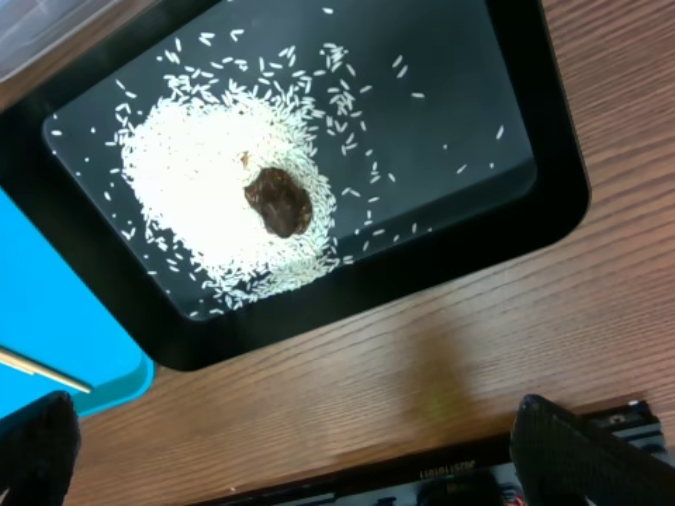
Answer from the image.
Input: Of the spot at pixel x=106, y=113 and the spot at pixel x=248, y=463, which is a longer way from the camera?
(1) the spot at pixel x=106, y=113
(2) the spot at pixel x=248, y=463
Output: 2
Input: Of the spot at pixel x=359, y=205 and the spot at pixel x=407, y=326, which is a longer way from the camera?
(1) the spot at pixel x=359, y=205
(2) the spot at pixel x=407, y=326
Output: 2
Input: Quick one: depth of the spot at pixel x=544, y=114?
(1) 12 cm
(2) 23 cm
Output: 2
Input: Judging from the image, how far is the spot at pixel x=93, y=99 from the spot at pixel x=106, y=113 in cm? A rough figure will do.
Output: 1 cm
